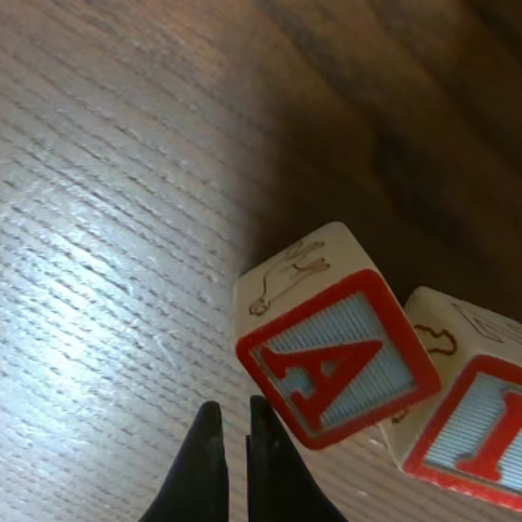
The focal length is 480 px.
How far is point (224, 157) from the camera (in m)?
0.104
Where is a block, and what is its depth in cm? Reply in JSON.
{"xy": [330, 348], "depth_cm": 8.4}
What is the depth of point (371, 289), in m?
0.081
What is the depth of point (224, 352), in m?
0.120
